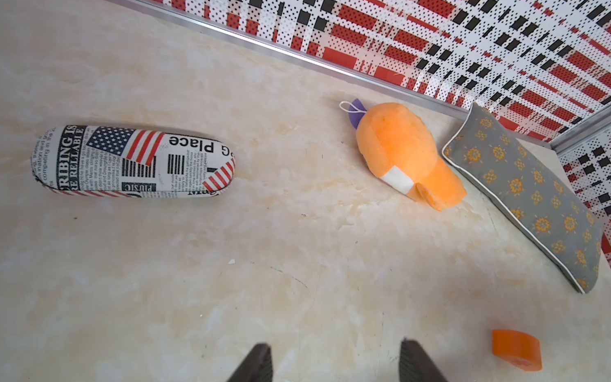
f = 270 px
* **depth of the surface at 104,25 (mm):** 380
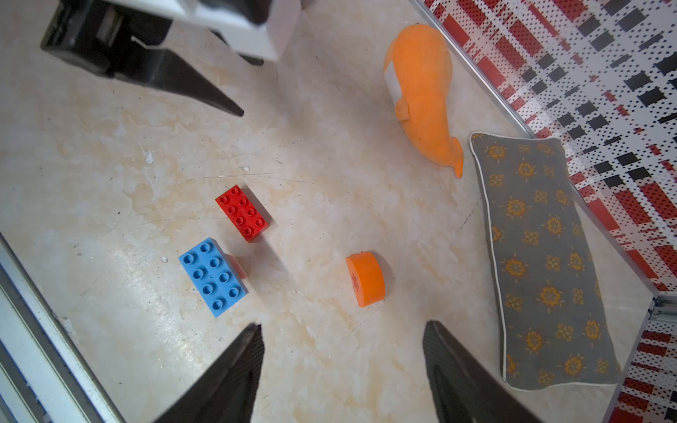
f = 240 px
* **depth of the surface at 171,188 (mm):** 307
